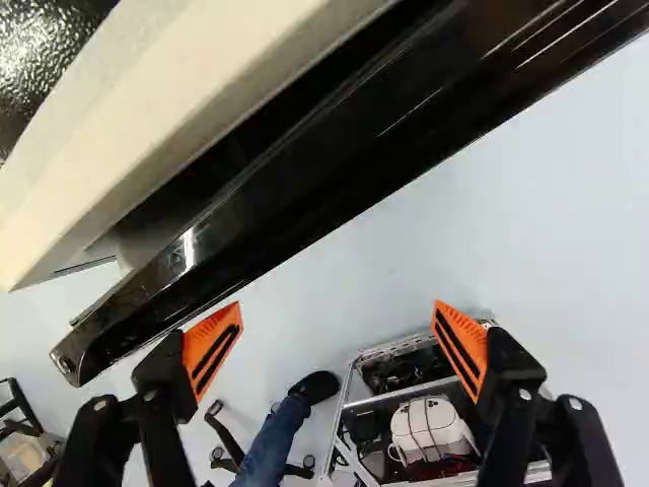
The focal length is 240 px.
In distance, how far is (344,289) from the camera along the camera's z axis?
978mm

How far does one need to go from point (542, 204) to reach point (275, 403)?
1.40 m

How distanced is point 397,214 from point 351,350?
0.61 m

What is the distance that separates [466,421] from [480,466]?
9.1 cm

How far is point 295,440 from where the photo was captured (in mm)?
1247

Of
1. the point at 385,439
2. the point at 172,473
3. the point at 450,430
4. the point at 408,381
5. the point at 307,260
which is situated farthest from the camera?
the point at 307,260

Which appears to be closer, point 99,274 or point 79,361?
point 79,361

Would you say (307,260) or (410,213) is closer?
(410,213)

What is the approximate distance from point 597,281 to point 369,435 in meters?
0.87

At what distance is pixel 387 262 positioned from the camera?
907 millimetres

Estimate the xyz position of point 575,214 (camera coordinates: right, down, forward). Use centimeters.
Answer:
(74.6, -12.3, 73.9)

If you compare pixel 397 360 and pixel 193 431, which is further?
pixel 193 431

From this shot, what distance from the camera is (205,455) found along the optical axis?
1420 millimetres

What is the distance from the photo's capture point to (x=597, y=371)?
0.84 meters

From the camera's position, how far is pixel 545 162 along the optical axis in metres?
0.72

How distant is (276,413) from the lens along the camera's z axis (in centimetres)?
93.2

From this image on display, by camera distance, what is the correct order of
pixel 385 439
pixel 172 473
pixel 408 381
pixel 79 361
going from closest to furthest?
1. pixel 172 473
2. pixel 79 361
3. pixel 385 439
4. pixel 408 381

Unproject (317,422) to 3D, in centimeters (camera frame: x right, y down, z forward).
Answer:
(-8.4, 82.2, 117.7)

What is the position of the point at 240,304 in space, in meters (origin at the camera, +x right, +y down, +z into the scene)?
(-0.435, 0.234, 1.116)

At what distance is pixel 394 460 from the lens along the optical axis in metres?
0.65

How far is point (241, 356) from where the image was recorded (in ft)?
3.92

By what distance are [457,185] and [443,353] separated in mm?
583

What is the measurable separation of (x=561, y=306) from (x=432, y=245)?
481 millimetres
